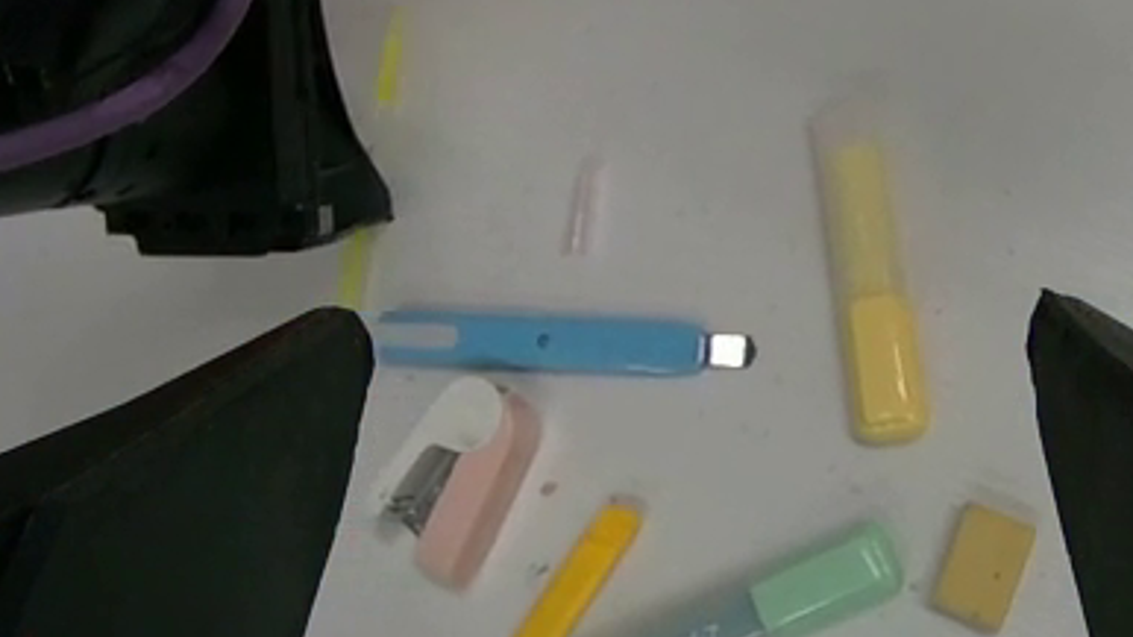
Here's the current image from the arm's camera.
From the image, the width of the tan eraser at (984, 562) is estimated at 2.2 cm.
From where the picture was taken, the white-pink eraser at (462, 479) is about 38.9 cm away.
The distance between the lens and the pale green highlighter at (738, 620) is 36.8 cm.
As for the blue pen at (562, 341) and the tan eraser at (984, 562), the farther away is the blue pen.
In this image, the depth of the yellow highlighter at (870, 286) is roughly 39.0 cm.
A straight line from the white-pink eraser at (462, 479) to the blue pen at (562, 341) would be 5.7 cm long.
